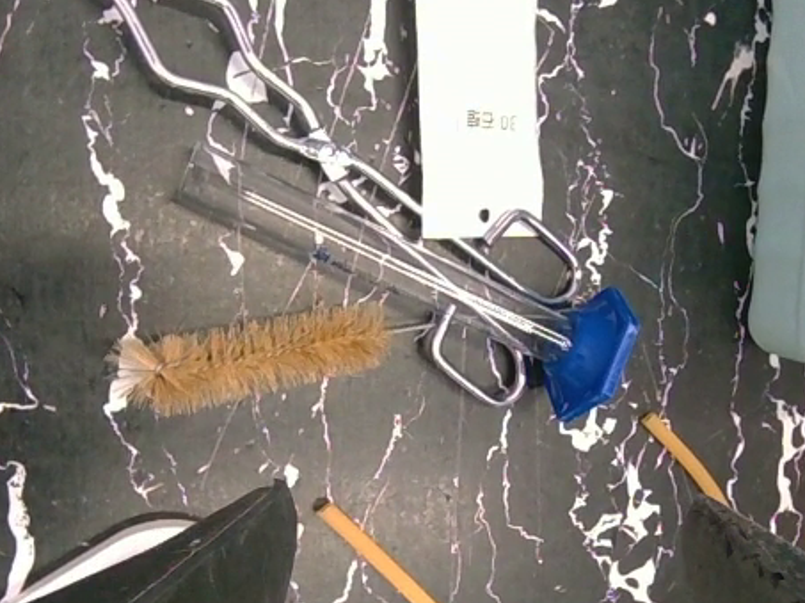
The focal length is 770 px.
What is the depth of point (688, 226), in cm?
35.9
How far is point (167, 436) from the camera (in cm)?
27.2
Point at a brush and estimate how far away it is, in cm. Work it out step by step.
Location: (185, 374)
Opposite edges: (114, 381), (388, 340)
Size in pixels = sqrt((388 - 114)^2 + (381 - 340)^2) = 277 px
Actual size: about 9.5 cm
Depth = focal length * actual size / size in pixels = 770 * 9.5 / 277 = 26.4 cm
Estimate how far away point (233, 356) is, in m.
0.256
